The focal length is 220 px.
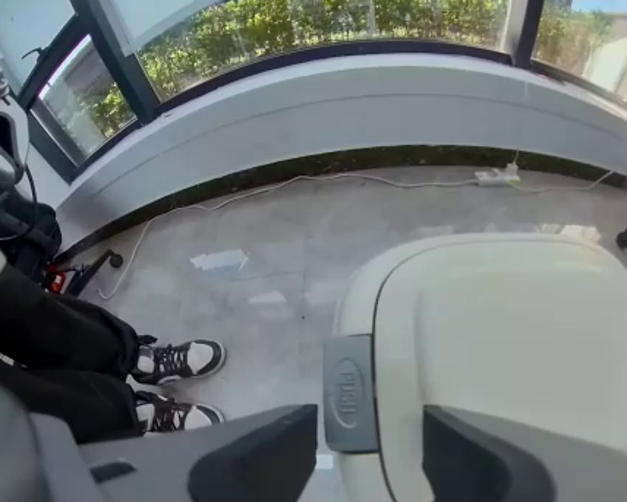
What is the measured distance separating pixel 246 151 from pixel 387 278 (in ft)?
2.884

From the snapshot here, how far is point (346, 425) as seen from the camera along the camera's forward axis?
0.093 m

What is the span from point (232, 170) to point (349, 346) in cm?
96.8

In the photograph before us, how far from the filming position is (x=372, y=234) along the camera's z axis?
2.167 ft

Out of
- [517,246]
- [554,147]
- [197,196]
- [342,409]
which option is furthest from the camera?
[197,196]

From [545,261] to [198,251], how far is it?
97.1 centimetres

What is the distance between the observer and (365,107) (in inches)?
26.77

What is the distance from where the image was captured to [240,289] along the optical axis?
2.248ft

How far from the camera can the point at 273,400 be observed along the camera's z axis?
0.460 metres

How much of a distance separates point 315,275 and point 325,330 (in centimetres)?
16.4

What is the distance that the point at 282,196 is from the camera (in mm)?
895

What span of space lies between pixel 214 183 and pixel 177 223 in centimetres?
25.9

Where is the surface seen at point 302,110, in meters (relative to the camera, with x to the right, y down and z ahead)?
(-0.053, -0.468, 0.718)

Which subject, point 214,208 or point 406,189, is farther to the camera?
point 214,208

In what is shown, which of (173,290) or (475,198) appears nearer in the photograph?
(475,198)

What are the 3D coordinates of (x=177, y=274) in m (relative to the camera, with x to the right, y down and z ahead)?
(-0.520, 0.071, 0.823)

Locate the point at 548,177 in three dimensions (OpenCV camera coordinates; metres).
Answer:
(0.963, -0.386, 0.624)

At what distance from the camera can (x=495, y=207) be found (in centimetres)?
60.1

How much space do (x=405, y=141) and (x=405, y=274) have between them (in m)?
0.780

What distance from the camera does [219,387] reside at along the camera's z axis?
0.521 metres

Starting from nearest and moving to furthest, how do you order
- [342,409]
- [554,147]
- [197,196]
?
1. [342,409]
2. [554,147]
3. [197,196]

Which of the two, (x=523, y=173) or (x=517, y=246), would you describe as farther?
(x=523, y=173)

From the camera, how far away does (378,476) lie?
73mm
